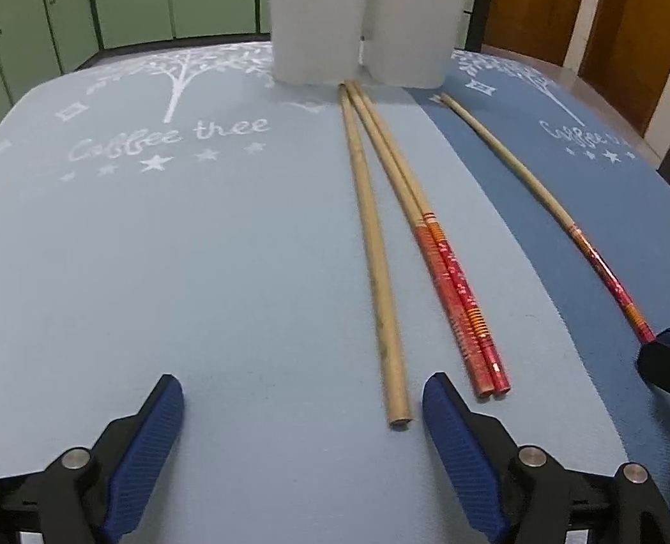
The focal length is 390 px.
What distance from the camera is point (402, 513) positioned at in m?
0.098

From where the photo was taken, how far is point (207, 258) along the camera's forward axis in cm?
15.3

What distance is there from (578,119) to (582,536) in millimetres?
337

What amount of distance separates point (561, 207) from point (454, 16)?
0.161 m

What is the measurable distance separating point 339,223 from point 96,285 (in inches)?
4.25

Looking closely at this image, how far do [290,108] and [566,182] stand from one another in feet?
0.612

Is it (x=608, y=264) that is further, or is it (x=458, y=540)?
(x=608, y=264)

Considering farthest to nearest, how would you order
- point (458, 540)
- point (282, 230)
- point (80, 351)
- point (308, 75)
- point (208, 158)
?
point (308, 75) > point (208, 158) > point (282, 230) > point (80, 351) > point (458, 540)

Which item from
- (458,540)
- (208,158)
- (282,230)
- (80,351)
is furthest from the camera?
(208,158)

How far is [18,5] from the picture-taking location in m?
0.894

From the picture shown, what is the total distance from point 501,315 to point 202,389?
0.378 feet

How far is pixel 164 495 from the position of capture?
0.094 m

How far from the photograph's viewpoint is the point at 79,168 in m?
0.188

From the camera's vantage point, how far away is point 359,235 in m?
0.168

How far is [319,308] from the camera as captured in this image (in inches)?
5.61

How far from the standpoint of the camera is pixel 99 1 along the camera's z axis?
4.743 feet

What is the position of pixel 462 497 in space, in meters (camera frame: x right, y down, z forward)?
(0.033, 0.055, 0.082)

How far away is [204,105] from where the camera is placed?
0.781 feet

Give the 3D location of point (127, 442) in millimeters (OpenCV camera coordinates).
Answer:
(-47, 40, 75)

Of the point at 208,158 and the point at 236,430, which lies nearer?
the point at 236,430

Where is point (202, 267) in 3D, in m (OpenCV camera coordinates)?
(-0.053, -0.002, 0.150)

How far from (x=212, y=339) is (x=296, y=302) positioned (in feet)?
0.110

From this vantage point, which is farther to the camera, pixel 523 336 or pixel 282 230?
pixel 282 230
